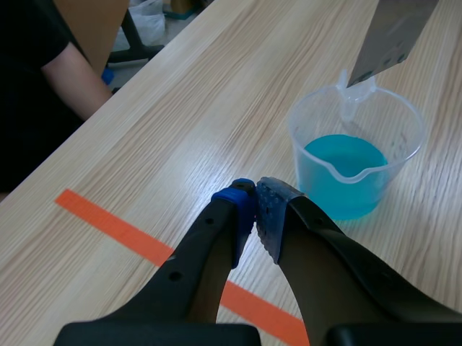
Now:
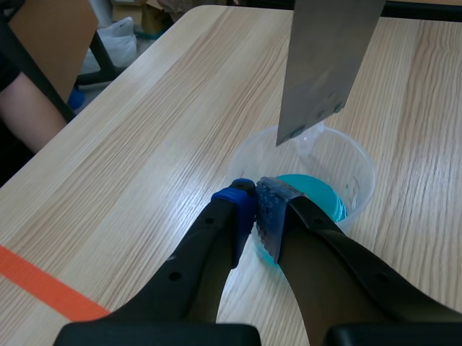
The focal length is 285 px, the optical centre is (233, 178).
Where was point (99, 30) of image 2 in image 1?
[130, 8]
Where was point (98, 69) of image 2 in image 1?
[128, 47]
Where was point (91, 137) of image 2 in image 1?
[143, 100]
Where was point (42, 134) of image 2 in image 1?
[91, 102]
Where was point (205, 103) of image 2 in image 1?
[250, 73]
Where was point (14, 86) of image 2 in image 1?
[63, 55]
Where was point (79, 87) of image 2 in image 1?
[109, 65]
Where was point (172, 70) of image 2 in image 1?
[217, 42]
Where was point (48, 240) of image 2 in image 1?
[110, 187]
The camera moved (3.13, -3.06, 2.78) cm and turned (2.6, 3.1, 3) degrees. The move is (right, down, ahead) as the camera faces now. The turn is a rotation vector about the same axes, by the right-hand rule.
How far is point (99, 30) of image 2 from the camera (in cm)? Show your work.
Match in image 1: (130, 8)
Lens distortion: small
With the camera's turn undone = (130, 8) rotated by (-2.6, -3.1, -3) degrees = (107, 28)
Shift in x = 107 - 99 = 8 px, too small to triangulate
Estimated depth ~ 174.4 cm
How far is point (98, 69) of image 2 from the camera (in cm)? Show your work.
Match in image 1: (128, 47)
Lens distortion: small
With the camera's turn undone = (128, 47) rotated by (-2.6, -3.1, -3) degrees = (106, 66)
Shift in x = 106 - 98 = 8 px, too small to triangulate
Estimated depth ~ 171.7 cm
